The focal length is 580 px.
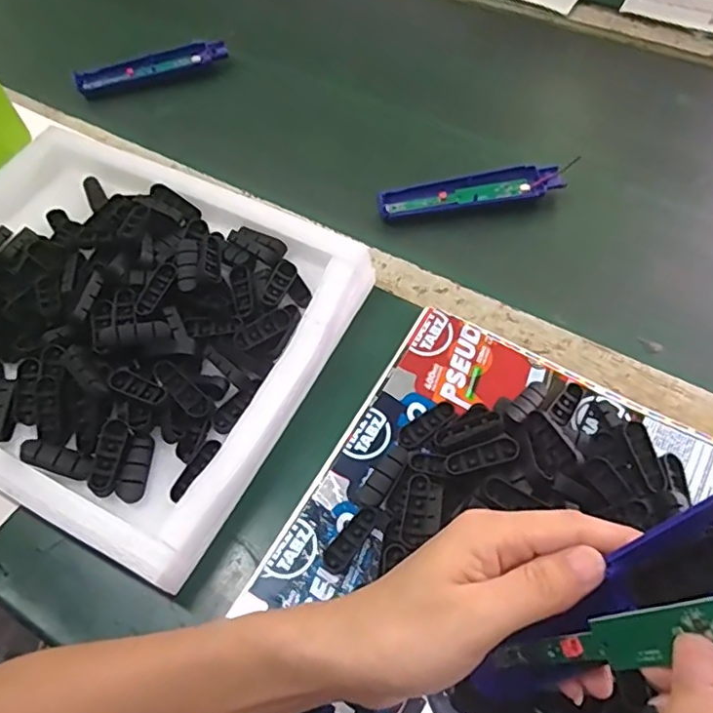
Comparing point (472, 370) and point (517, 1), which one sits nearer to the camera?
point (472, 370)

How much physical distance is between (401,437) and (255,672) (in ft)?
0.65

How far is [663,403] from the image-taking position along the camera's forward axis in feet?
1.45

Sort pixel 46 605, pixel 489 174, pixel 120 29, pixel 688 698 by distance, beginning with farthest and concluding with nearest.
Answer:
pixel 120 29, pixel 489 174, pixel 46 605, pixel 688 698

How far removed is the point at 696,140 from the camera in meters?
0.60

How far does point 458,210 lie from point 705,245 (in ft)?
0.73

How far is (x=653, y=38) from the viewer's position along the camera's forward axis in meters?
0.67

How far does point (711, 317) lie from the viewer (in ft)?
1.61

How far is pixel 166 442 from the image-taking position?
1.311ft

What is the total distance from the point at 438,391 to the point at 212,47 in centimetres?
50.9

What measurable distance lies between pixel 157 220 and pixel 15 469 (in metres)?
0.23

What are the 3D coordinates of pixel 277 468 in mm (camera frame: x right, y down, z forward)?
(-58, 83, 428)

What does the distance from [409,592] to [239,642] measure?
82 millimetres

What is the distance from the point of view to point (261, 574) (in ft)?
1.25

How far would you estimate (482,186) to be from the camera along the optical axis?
0.55m

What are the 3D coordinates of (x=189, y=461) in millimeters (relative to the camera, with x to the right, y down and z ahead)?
(-114, 72, 399)

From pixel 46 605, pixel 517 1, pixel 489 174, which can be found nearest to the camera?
pixel 46 605

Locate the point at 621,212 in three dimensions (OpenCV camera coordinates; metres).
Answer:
(0.250, -0.136, 0.549)

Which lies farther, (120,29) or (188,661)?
(120,29)

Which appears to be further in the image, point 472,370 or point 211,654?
point 472,370

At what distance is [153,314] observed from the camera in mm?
437

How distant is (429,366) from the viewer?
44.7cm

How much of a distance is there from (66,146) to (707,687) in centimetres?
61.8
